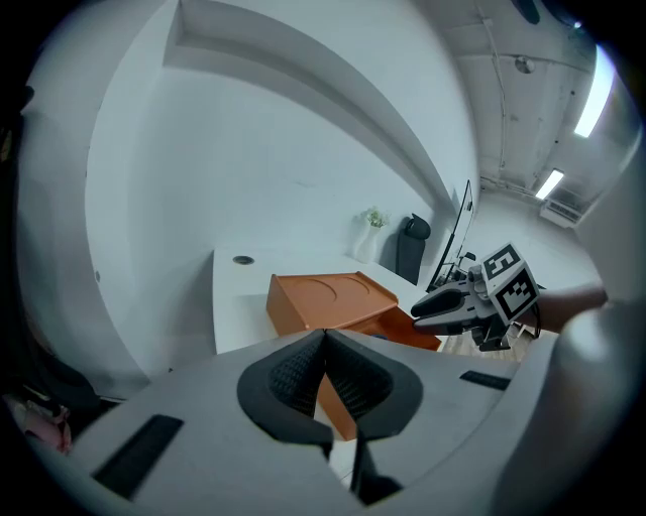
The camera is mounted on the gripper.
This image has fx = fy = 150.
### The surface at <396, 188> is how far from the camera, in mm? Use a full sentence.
From the viewpoint of this photo, the surface at <396, 188> is 962 millimetres away.

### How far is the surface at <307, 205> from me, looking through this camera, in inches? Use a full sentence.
Looking through the camera, the surface at <307, 205> is about 25.4 inches away.

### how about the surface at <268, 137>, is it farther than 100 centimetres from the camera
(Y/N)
N

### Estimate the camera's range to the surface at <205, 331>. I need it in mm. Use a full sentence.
Measured from the camera, the surface at <205, 331> is 574 millimetres away.

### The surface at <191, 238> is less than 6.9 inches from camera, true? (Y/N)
N

